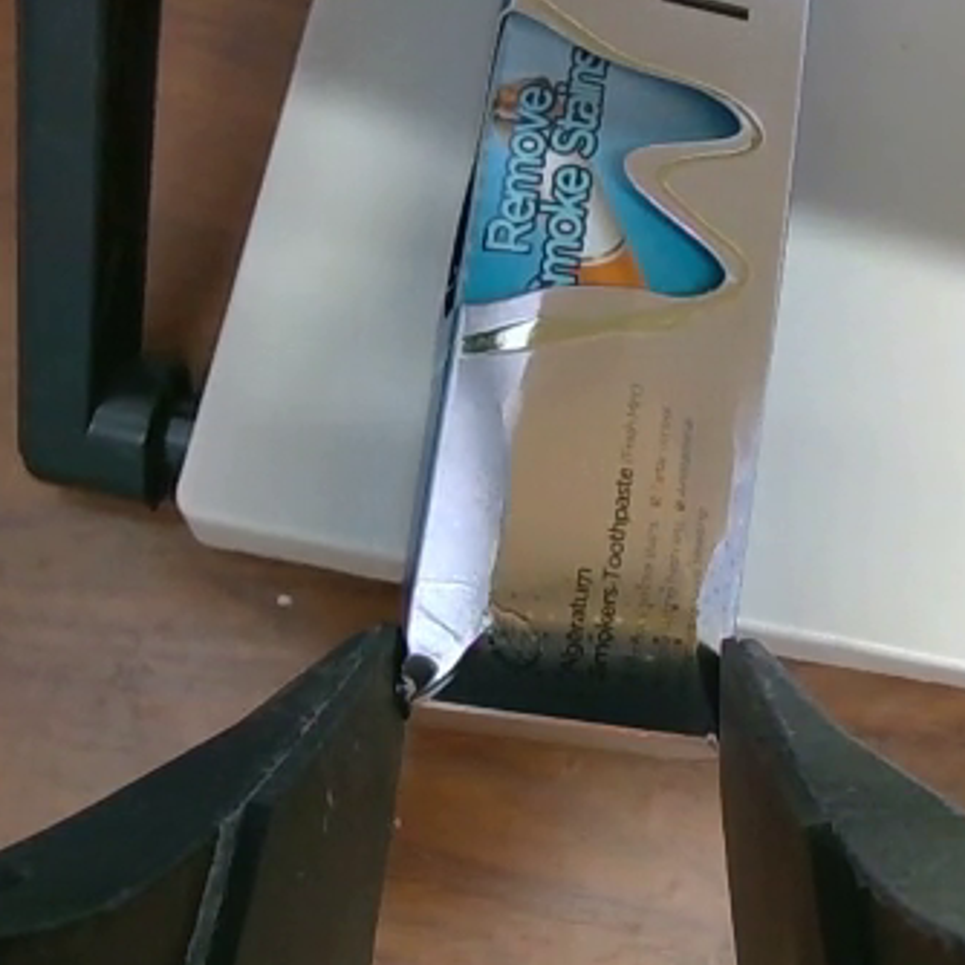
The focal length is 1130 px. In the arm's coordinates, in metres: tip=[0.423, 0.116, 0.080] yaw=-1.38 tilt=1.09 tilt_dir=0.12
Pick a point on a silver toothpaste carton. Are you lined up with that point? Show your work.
Silver toothpaste carton: pixel (625, 218)
Going straight down, the gripper lands at: (560, 666)
Offset right in the image ~ 0.008 m
Offset up in the image ~ 0.063 m
Image right, in the arm's axes = (cos(yaw), sin(yaw)) = (cos(-1.38), sin(-1.38)) = (0.190, -0.982)
Image up, in the arm's axes = (-sin(yaw), cos(yaw)) = (0.982, 0.190)
Move = offset right * image right + offset up * image up = 0.008 * (0.190, -0.982) + 0.063 * (0.982, 0.190) = (0.063, 0.004) m
Target = tip + move = (0.423, 0.116) + (0.063, 0.004) = (0.486, 0.120) m
Distance to move = sqrt(0.063**2 + 0.004**2) = 0.063 m
Lined up (within 0.02 m)? 0.063 >= 0.02, so no
